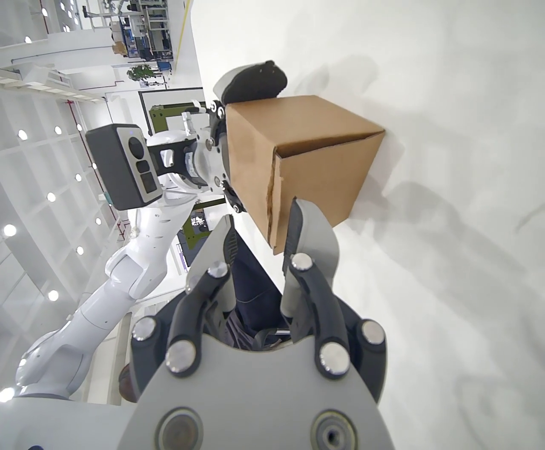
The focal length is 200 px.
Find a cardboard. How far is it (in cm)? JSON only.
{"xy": [305, 147], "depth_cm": 11.1}
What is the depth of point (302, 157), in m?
0.108
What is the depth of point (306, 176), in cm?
11.9
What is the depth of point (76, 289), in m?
4.579
